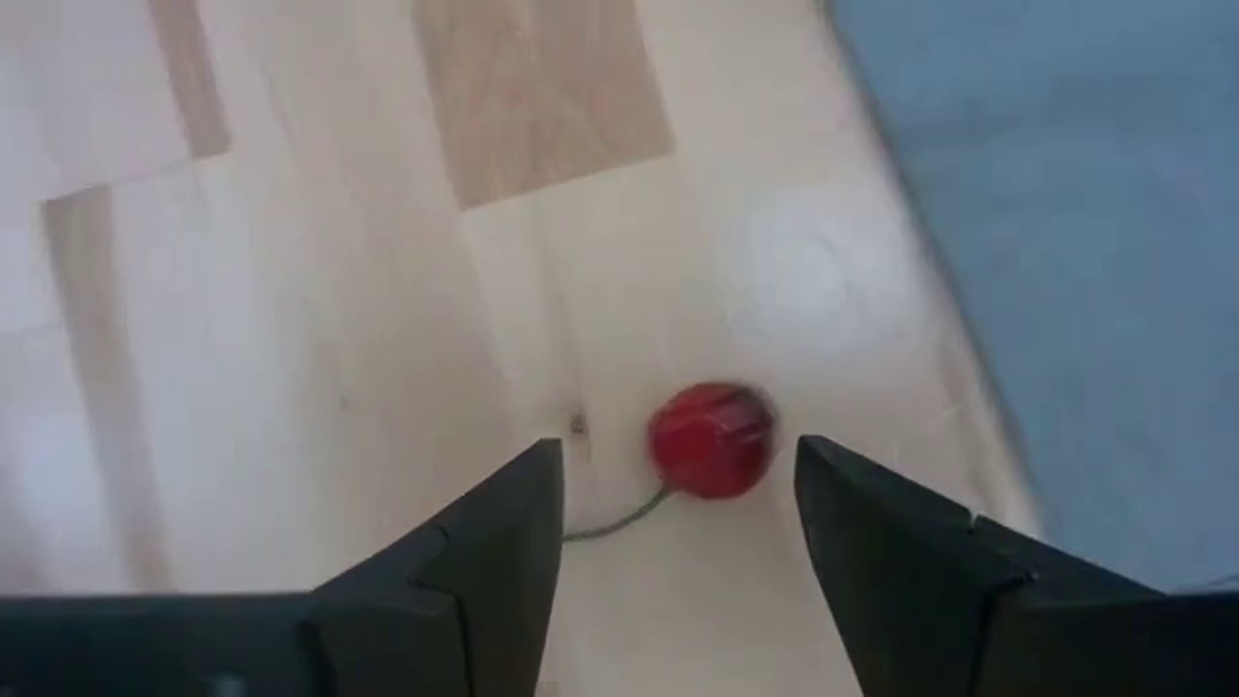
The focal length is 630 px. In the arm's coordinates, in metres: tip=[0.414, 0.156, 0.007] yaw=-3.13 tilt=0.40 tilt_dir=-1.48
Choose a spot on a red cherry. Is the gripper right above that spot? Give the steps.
Red cherry: at (707, 440)
Going straight down, the gripper lands at: (679, 452)
Error right in the image ~ 0.005 m
Error up in the image ~ 0.002 m
Image right, in the arm's axes = (cos(yaw), sin(yaw)) = (cos(-3.13), sin(-3.13)) = (-1.000, -0.012)
Image up, in the arm's axes = (-sin(yaw), cos(yaw)) = (0.012, -1.000)
Move = error right * image right + error up * image up = 0.005 * (-1.000, -0.012) + 0.002 * (0.012, -1.000) = (-0.005, -0.002) m
Goal = tip + move = (0.414, 0.156) + (-0.005, -0.002) = (0.409, 0.154) m
Distance to move = sqrt((-0.005)**2 + (-0.002)**2) = 0.005 m
Lined up (within 0.02 m)? 0.005 < 0.02, so yes
